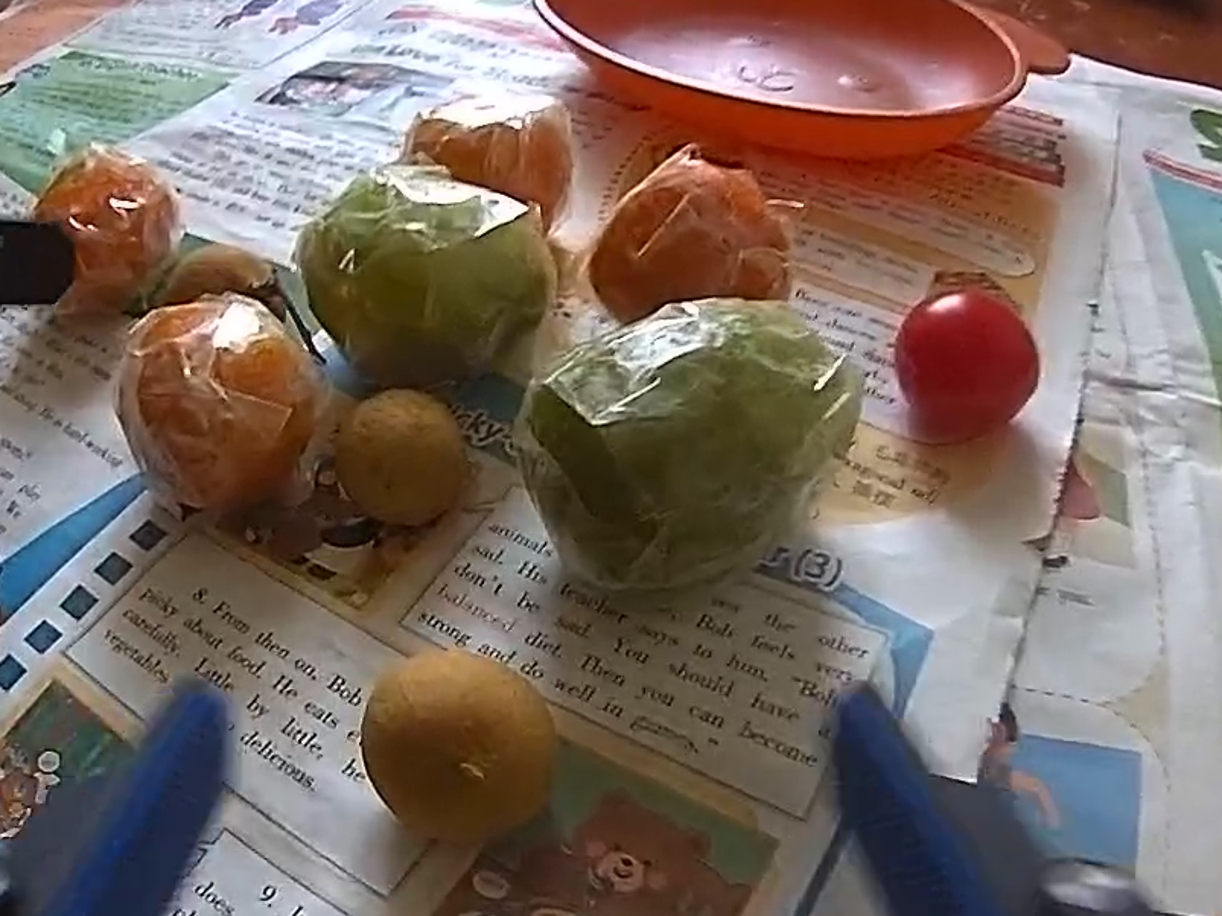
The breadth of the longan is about 2.6 centimetres.
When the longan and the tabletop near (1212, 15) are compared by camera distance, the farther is the tabletop.
